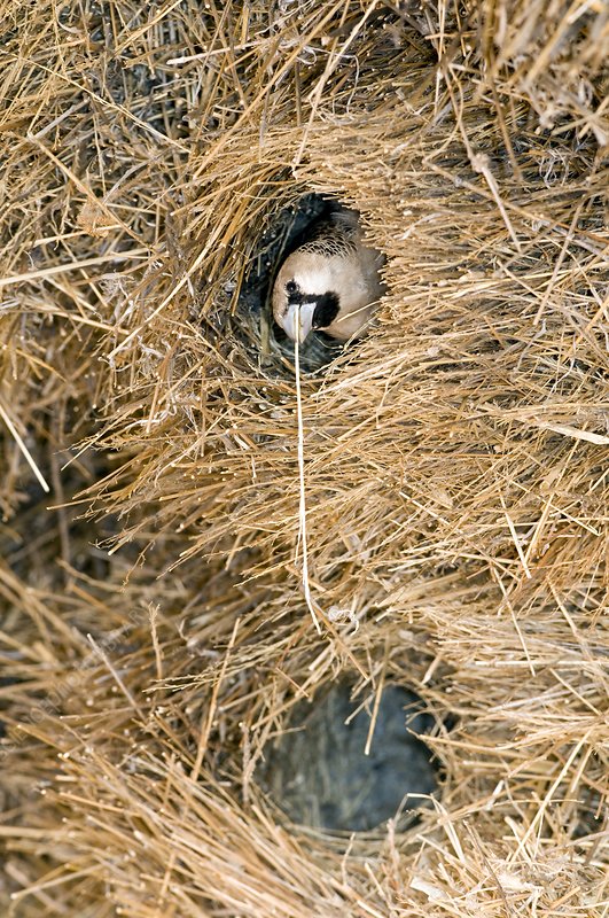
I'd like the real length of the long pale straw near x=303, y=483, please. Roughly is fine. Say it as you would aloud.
One hundred twelve millimetres
